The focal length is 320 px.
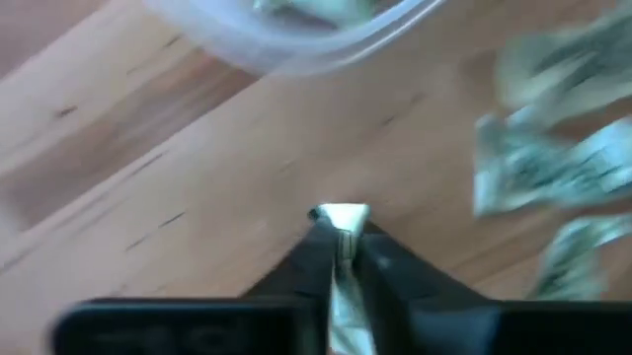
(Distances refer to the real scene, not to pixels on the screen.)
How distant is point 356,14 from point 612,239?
0.11m

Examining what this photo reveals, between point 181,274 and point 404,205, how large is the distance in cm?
8.2

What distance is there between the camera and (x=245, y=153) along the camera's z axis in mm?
104

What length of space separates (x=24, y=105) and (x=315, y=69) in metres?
0.10

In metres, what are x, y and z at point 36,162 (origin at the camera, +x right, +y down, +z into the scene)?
(-0.096, -0.006, 0.108)

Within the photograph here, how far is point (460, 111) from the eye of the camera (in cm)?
9.8

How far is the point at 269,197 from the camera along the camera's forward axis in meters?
0.11

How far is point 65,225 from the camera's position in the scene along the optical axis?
112 millimetres

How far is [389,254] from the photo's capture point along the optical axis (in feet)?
0.26

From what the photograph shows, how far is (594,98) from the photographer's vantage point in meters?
0.09

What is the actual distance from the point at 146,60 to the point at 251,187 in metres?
0.05

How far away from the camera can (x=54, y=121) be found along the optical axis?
4.10 inches

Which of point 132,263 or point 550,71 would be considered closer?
point 550,71

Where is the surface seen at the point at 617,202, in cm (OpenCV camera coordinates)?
(9.5, 0.7, 10.1)

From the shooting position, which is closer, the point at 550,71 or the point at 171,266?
the point at 550,71

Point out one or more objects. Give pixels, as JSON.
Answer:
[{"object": "single white sachet", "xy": [342, 237]}]

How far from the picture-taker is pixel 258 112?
10.1 centimetres
